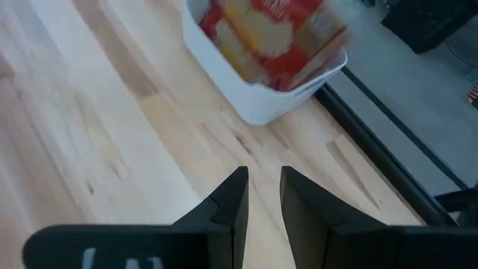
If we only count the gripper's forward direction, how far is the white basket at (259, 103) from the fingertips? The gripper's remaining advance to be level with the white basket at (259, 103) is 17.0 cm.
